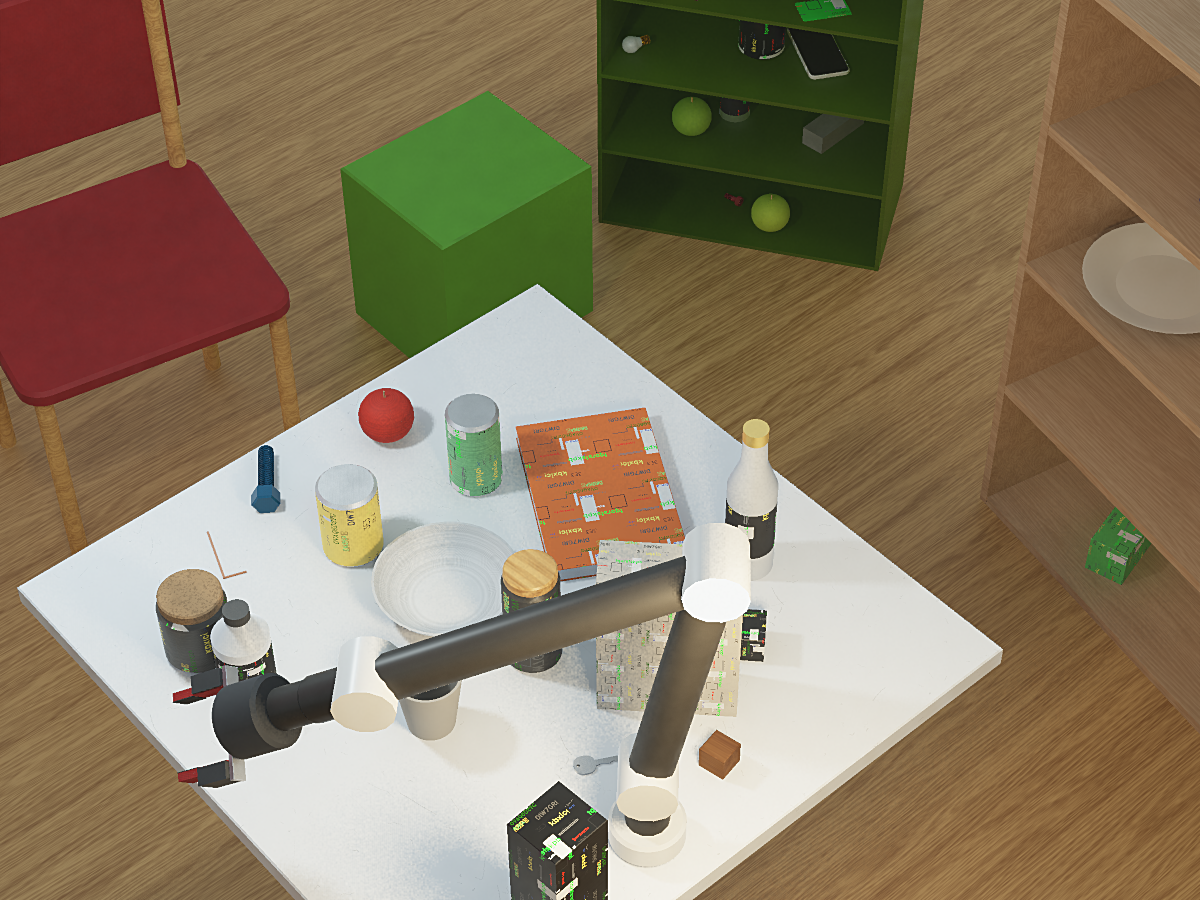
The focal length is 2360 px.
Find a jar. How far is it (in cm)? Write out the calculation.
Position in the image: (189, 618)
Opposite edges: (158, 621), (218, 621)
Apparent size = 218 - 158 = 60 px
Physical size ~ 6.8 cm
Depth = focal length * physical size / apparent size = 2360 * 6.8 / 60 = 267.5 cm
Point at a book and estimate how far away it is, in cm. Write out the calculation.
Position in the image: (596, 486)
Opposite edges: (533, 506), (665, 473)
Apparent size = sqrt((665 - 533)**2 + (506 - 473)**2) = 136 px
Physical size ~ 17.0 cm
Depth = focal length * physical size / apparent size = 2360 * 17.0 / 136 = 295.0 cm
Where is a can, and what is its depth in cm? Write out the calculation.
Position in the image: (473, 444)
Opposite edges: (471, 394), (476, 496)
Apparent size = sqrt((476 - 471)**2 + (496 - 394)**2) = 102 px
Physical size ~ 13.1 cm
Depth = focal length * physical size / apparent size = 2360 * 13.1 / 102 = 303.1 cm
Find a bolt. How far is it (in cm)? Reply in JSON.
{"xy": [265, 488], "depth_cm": 289.5}
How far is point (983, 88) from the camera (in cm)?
471.8
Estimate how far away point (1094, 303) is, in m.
3.491
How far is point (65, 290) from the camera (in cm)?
363.8
